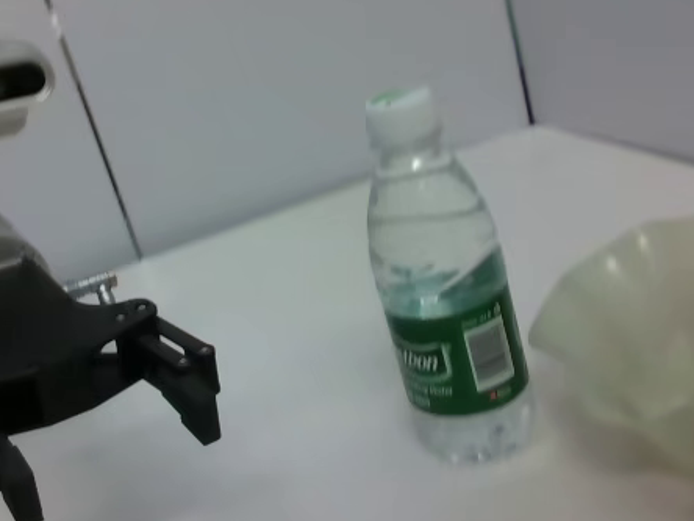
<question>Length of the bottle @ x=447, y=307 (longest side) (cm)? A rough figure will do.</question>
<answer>The real-world length of the bottle @ x=447, y=307 comes to approximately 18 cm.</answer>
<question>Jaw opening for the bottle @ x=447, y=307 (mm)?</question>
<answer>The real width of the bottle @ x=447, y=307 is roughly 57 mm.</answer>
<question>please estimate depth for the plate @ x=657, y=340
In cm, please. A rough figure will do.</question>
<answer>Relative to the camera, the plate @ x=657, y=340 sits at a depth of 48 cm.</answer>
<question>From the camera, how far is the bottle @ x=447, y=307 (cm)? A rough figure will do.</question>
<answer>Along the camera's viewing axis, the bottle @ x=447, y=307 is 41 cm out.</answer>
